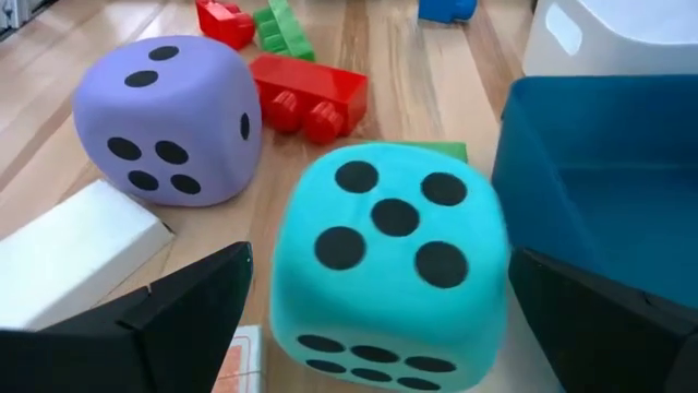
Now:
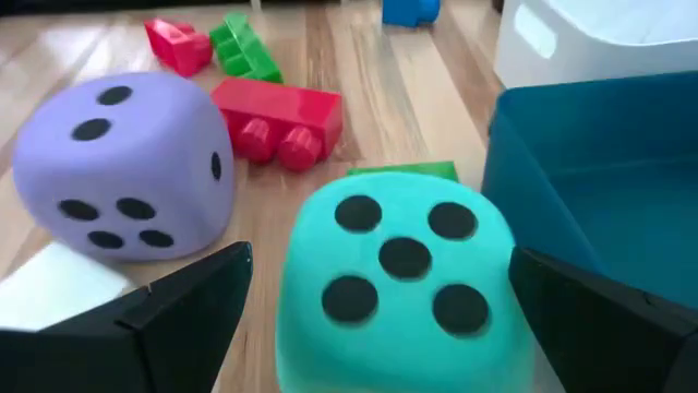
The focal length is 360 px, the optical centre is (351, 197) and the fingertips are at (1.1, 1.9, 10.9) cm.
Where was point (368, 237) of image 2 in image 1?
[363, 197]
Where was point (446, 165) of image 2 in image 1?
[457, 146]
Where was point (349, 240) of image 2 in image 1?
[346, 198]
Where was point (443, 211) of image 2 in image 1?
[436, 180]
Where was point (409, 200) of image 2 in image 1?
[406, 168]
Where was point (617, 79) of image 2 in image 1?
[635, 76]
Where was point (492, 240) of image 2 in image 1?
[479, 208]
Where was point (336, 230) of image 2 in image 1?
[335, 189]
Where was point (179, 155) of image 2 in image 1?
[213, 109]
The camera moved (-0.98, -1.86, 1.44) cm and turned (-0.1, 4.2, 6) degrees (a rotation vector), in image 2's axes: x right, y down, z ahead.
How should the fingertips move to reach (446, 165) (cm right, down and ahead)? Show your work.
In image 1: (457, 146)
Lens distortion: small
Without the rotation = (457, 146) rotated by (0.1, -4.2, -6) degrees = (423, 137)
Parallax in y = 137 - 165 = -28 px
Pixels from centre = 137 - 197 = -60 px
Depth = (focal length * move down - pixels from centre * move ahead) / parallax = (360 * (-1.86) - (-60) * 1.44) / (-28) = (-669.6 - (-86.4)) / (-28) = -583.2 / (-28) = 20.8 cm
Right of the camera = (x - centre x) * depth / focal length = (446 - 351) * 20.8 / 360 = 5.5 cm
Down from the camera = (y - centre y) * depth / focal length = (165 - 197) * 20.8 / 360 = -1.8 cm
Offset = (right, down, depth) - fingertips = (5.5, -1.8, 20.8) - (1.1, 1.9, 10.9) = (4.4, -3.7, 9.9) cm
Between the fingers? no
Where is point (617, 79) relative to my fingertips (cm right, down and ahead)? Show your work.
In image 1: (635, 76)
Lens distortion: small
Without the rotation = (635, 76) rotated by (0.1, -4.2, -6) degrees = (581, 55)
Parallax in x = 581 - 617 = -36 px
Pixels from centre = 581 - 351 = 230 px
Depth = (focal length * move right - pixels from centre * move ahead) / parallax = (360 * (-0.98) - 230 * 1.44) / (-36) = (-352.8 - 331.2) / (-36) = -684 / (-36) = 19.0 cm
Right of the camera ≈ 14.3 cm
Down from the camera ≈ -6.3 cm
Offset = (right, down, depth) - fingertips = (14.3, -6.3, 19.0) - (1.1, 1.9, 10.9) = (13.2, -8.2, 8.1) cm
Between the fingers? no
